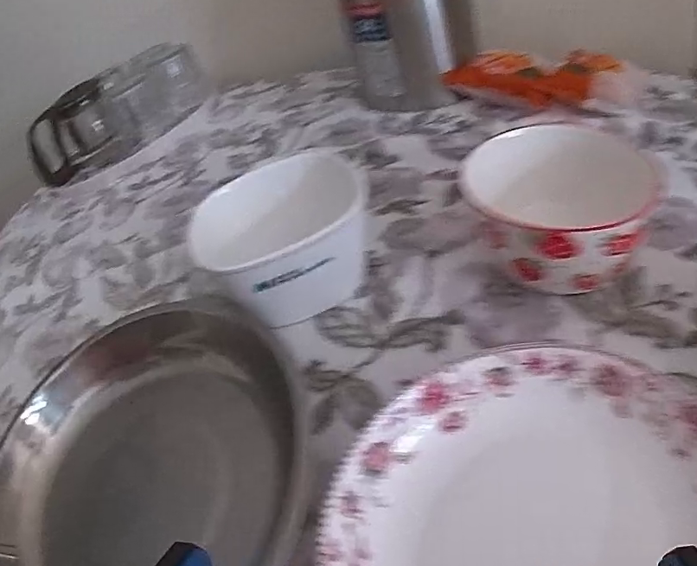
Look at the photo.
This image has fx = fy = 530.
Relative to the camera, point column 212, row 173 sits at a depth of 52.4 centimeters.
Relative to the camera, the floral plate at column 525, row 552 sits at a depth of 18.7 centimeters.
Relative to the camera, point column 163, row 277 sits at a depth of 41.0 centimeters.
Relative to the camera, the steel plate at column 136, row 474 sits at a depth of 27.9 centimeters.
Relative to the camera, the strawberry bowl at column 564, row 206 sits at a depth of 32.5 centimeters.
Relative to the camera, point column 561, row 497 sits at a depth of 19.9 centimeters.
